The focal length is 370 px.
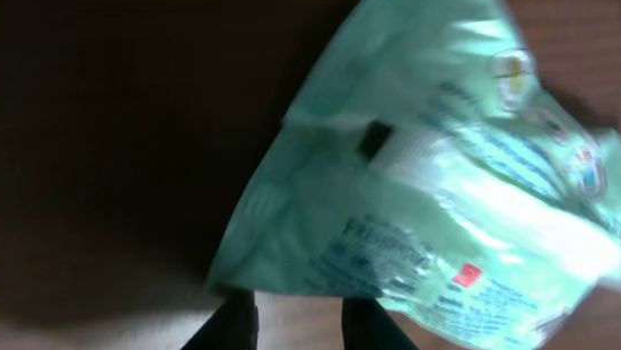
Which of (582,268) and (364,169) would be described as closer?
(364,169)

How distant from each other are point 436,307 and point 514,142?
0.043 metres

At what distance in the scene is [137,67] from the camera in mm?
67

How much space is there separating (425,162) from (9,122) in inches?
3.12

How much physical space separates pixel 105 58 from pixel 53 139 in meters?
0.018

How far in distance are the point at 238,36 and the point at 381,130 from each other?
0.114 ft

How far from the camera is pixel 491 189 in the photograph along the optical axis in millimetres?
83

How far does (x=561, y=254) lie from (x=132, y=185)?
0.104 metres

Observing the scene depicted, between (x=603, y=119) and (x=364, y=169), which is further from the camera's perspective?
(x=603, y=119)

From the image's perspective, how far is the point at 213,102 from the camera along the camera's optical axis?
0.247ft

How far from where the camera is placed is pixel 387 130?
0.254 ft

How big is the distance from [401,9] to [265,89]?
33 millimetres

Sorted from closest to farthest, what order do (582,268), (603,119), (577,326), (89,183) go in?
(89,183), (582,268), (603,119), (577,326)

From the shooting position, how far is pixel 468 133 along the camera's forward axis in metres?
0.080

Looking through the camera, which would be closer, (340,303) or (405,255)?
(405,255)

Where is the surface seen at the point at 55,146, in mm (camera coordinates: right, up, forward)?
(-48, 5, 66)

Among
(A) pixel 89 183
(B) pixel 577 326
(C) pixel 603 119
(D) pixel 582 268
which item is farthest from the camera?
(B) pixel 577 326

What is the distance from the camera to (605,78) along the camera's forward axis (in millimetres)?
124

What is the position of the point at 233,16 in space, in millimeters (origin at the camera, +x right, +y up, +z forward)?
(-15, 31, 71)

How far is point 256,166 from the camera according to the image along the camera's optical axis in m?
0.085

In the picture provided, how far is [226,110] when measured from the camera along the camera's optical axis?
7.7cm

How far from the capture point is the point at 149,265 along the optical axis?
0.272 feet

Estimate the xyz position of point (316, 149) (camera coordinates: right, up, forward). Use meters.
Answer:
(0.001, 0.006, 0.080)
